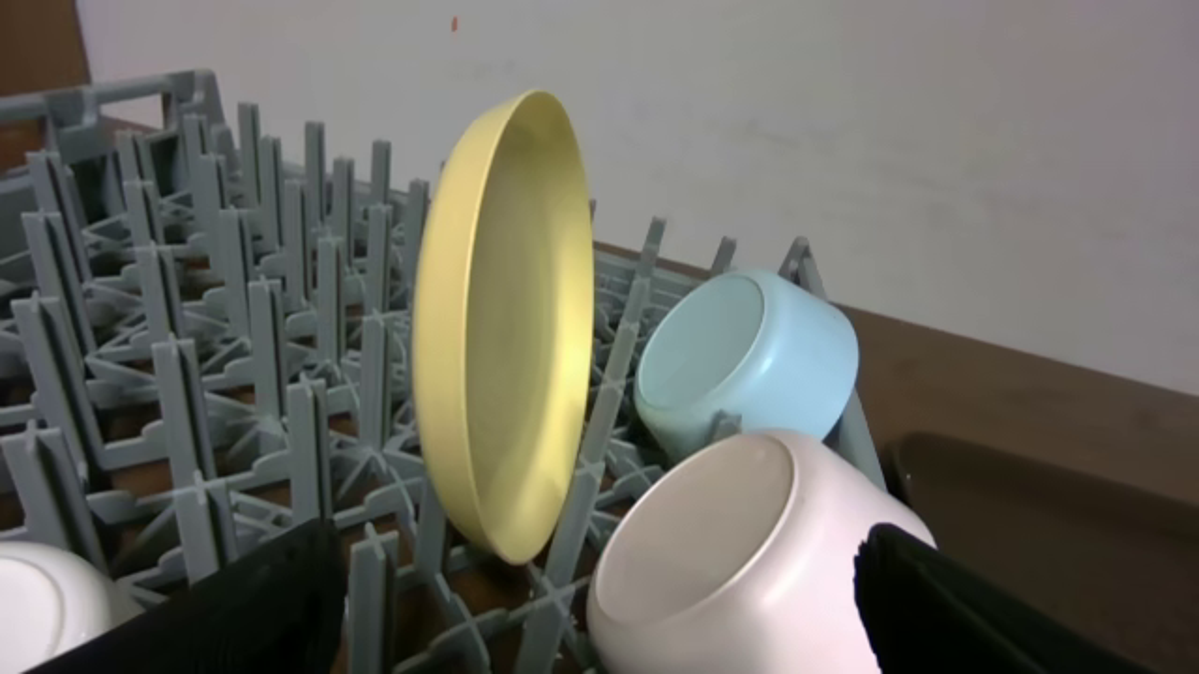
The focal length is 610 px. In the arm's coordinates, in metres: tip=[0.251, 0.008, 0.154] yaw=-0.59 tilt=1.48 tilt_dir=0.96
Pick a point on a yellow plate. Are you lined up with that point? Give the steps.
Yellow plate: at (506, 278)
Going straight down, the gripper lands: below the picture
Error right in the picture ≈ -0.032 m
Error up in the picture ≈ 0.179 m
Picture right, in the arm's axes = (cos(yaw), sin(yaw)) = (cos(-0.59), sin(-0.59)) = (0.831, -0.556)
Picture up, in the arm's axes = (-sin(yaw), cos(yaw)) = (0.556, 0.831)
Move = error right × picture right + error up × picture up = -0.032 × (0.831, -0.556) + 0.179 × (0.556, 0.831) = (0.073, 0.167) m
New position = tip + move = (0.251, 0.008) + (0.073, 0.167) = (0.324, 0.175) m
Distance to move = √(0.073² + 0.167²) = 0.182 m
Lined up (within 0.02 m)? 0.182 ≥ 0.02, so no
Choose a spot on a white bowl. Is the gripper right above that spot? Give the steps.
White bowl: at (722, 583)
Going straight down, the gripper lands: below the picture
Error right in the picture ≈ 0.049 m
Error up in the picture ≈ 0.045 m
Picture right, in the arm's axes = (cos(yaw), sin(yaw)) = (cos(-0.59), sin(-0.59)) = (0.831, -0.556)
Picture up, in the arm's axes = (-sin(yaw), cos(yaw)) = (0.556, 0.831)
Move = error right × picture right + error up × picture up = 0.049 × (0.831, -0.556) + 0.045 × (0.556, 0.831) = (0.066, 0.010) m
New position = tip + move = (0.251, 0.008) + (0.066, 0.010) = (0.317, 0.018) m
Distance to move = √(0.066² + 0.010²) = 0.067 m
Lined up (within 0.02 m)? 0.067 ≥ 0.02, so no
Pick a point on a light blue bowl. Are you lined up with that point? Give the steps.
Light blue bowl: at (752, 349)
Going straight down, the gripper lands: below the picture
Error right in the picture ≈ 0.081 m
Error up in the picture ≈ 0.169 m
Picture right, in the arm's axes = (cos(yaw), sin(yaw)) = (cos(-0.59), sin(-0.59)) = (0.831, -0.556)
Picture up, in the arm's axes = (-sin(yaw), cos(yaw)) = (0.556, 0.831)
Move = error right × picture right + error up × picture up = 0.081 × (0.831, -0.556) + 0.169 × (0.556, 0.831) = (0.161, 0.095) m
New position = tip + move = (0.251, 0.008) + (0.161, 0.095) = (0.412, 0.103) m
Distance to move = √(0.161² + 0.095²) = 0.187 m
Lined up (within 0.02 m)? 0.187 ≥ 0.02, so no
